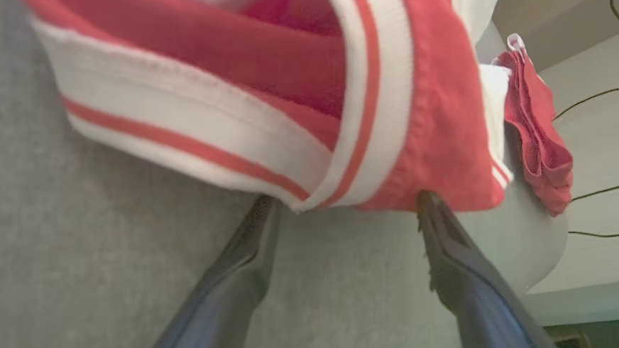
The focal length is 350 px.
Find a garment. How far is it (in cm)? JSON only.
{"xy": [263, 60], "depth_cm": 8.0}
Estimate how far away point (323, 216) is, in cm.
14.3
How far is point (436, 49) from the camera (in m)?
0.08
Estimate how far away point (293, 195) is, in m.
0.09
